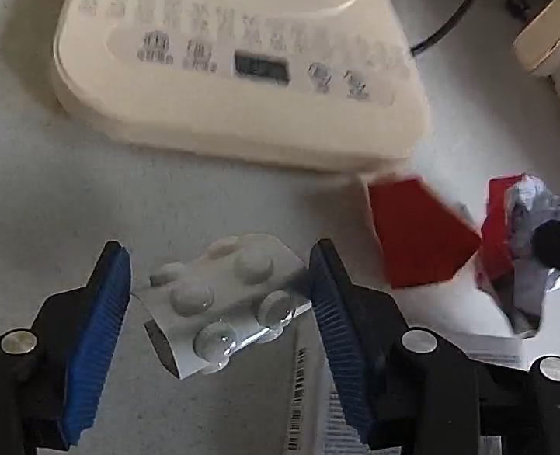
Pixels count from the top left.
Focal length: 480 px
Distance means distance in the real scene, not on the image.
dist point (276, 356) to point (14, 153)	4.9 in
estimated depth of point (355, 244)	8.1 in
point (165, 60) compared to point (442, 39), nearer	point (165, 60)
